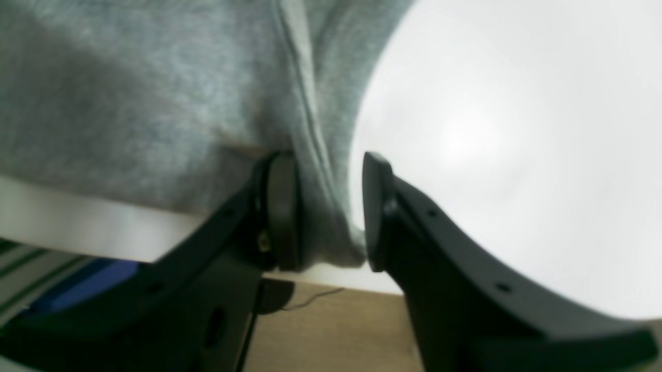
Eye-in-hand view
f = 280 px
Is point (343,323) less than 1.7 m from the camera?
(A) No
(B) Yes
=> B
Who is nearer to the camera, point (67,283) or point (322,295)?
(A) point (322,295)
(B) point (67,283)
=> B
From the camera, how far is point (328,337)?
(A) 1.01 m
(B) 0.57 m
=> A
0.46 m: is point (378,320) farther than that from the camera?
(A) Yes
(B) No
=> A
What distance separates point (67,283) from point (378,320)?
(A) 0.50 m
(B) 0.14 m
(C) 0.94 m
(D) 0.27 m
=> C
